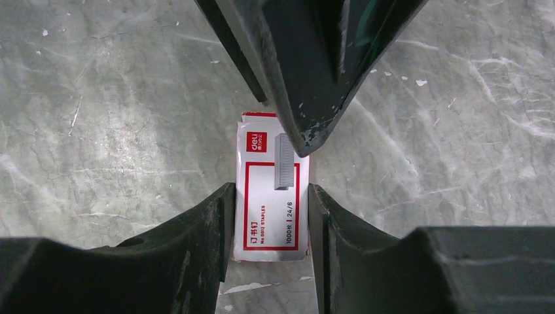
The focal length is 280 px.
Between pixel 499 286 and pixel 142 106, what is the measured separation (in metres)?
0.162

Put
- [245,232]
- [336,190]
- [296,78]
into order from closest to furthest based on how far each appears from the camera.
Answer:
[296,78] → [245,232] → [336,190]

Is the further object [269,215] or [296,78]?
[269,215]

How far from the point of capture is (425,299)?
1.27 inches

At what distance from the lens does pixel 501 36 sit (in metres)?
0.176

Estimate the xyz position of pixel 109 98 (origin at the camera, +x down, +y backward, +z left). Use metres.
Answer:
(-0.031, -0.150, 0.092)

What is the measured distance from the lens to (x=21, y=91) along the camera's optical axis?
14.6 centimetres

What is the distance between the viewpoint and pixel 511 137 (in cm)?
17.3

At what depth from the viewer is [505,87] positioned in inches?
6.86

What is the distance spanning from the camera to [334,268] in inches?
2.63

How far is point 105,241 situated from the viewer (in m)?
0.146

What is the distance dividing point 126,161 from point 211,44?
79mm

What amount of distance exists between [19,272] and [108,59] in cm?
15.1

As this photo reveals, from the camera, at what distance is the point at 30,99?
5.77 inches

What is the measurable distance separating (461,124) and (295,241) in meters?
0.122

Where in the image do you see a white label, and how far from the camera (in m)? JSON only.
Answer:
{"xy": [271, 197], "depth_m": 0.140}

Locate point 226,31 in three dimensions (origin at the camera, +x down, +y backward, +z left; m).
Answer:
(-0.052, -0.118, 0.023)

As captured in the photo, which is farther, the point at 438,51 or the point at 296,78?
the point at 438,51
